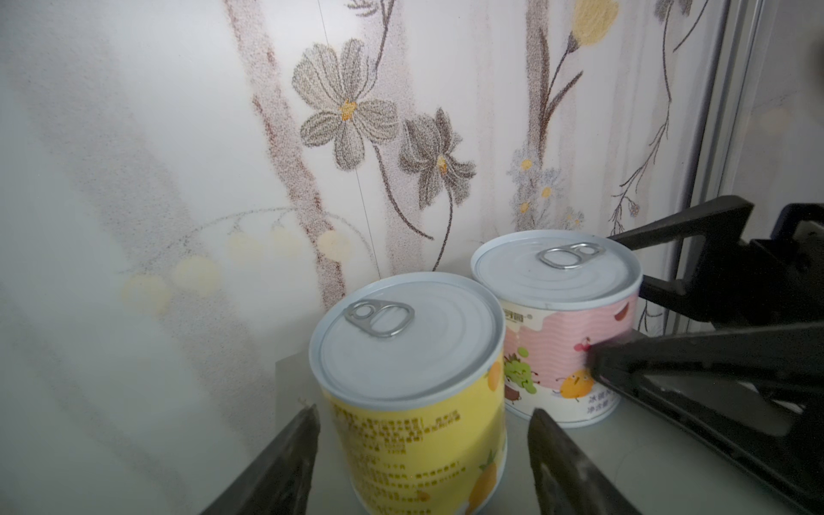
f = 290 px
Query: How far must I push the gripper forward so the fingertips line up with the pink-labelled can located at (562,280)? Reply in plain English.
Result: In the gripper's forward direction, the gap from the tips to the pink-labelled can located at (562,280) measures 4.8cm.
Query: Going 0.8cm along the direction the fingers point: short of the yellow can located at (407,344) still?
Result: Yes
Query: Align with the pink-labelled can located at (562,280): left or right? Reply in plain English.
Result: With the gripper as reference, the pink-labelled can located at (562,280) sits to the right.
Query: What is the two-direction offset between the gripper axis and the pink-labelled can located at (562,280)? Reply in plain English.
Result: The in-plane displacement from the gripper axis to the pink-labelled can located at (562,280) amounts to 6.4cm to the right and 2.1cm up.
